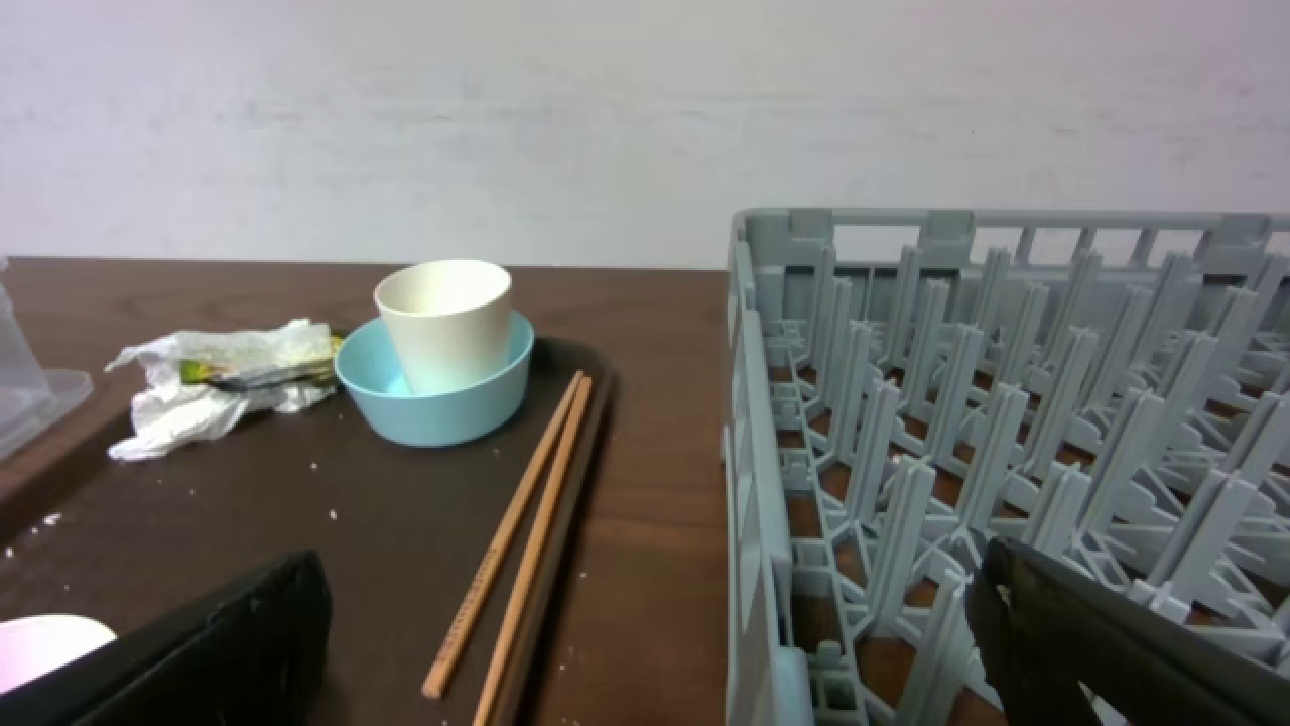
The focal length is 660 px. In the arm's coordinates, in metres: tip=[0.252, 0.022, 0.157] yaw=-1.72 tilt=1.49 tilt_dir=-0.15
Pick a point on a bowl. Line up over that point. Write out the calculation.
Bowl: pixel (418, 420)
Where the gripper would land: below the picture
Error right in the picture ≈ -0.130 m
Error up in the picture ≈ 0.236 m
Picture right, in the arm's axes = (cos(yaw), sin(yaw)) = (cos(-1.72), sin(-1.72)) = (-0.149, -0.989)
Picture up, in the arm's axes = (-sin(yaw), cos(yaw)) = (0.989, -0.149)
Move = error right × picture right + error up × picture up = -0.130 × (-0.149, -0.989) + 0.236 × (0.989, -0.149) = (0.253, 0.093) m
Target = tip + move = (0.252, 0.022) + (0.253, 0.093) = (0.505, 0.115) m
Distance to move = √(0.253² + 0.093²) = 0.270 m
Lined up before the move (within 0.02 m)? 0.270 ≥ 0.02, so no
